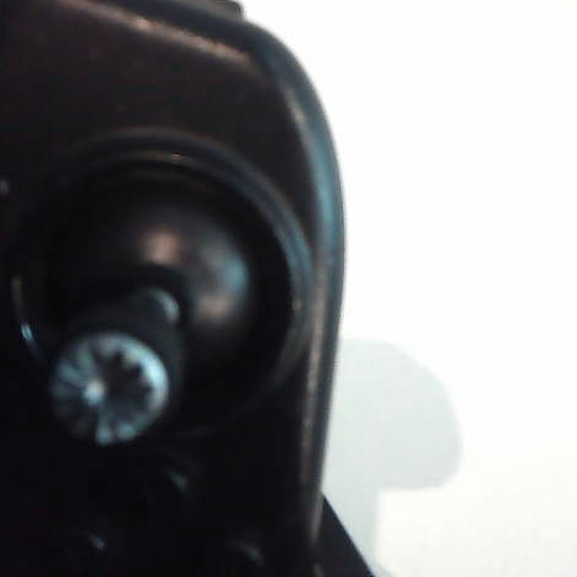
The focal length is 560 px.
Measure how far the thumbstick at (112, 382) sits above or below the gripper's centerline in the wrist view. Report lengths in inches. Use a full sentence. Looking through the wrist camera, the vertical separation between the gripper's forward line and the thumbstick at (112, 382) is 1.7 in up.
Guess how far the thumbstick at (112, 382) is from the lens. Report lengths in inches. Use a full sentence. From where the picture was taken, the thumbstick at (112, 382) is about 2.3 in away.
